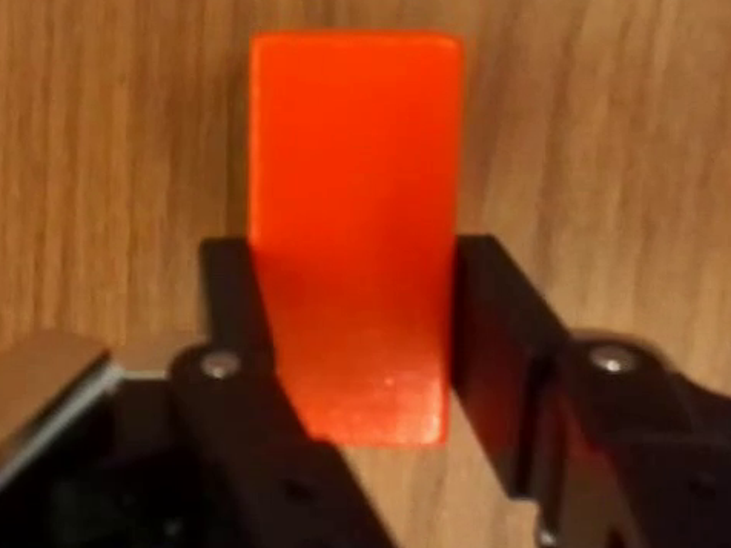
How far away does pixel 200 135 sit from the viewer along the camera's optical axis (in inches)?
9.15

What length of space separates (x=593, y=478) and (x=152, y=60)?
0.15m

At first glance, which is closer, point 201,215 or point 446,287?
point 446,287

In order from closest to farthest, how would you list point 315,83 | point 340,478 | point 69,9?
point 340,478
point 315,83
point 69,9

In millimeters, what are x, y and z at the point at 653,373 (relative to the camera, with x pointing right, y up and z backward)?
(31, -11, -133)

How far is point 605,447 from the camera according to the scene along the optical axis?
0.367 feet

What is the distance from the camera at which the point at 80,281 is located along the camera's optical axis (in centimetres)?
23.9

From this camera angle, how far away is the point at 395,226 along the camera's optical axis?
6.59 inches

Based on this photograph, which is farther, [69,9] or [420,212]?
[69,9]

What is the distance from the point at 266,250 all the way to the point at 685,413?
6.5cm

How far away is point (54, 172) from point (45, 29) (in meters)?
0.03

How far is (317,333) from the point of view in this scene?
16.9cm

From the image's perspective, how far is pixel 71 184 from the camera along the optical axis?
234 millimetres

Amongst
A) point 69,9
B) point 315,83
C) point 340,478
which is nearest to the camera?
point 340,478

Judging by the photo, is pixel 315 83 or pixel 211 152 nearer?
pixel 315 83

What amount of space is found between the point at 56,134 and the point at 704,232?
13.4 centimetres

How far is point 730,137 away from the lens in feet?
0.77

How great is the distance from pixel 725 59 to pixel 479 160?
0.164 feet

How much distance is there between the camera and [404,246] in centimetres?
16.8

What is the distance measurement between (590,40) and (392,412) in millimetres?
97

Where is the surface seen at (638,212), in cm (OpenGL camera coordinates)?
(5.4, 1.3, -23.8)

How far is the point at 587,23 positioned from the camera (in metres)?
0.23

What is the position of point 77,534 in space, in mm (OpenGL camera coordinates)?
(-30, -27, -116)
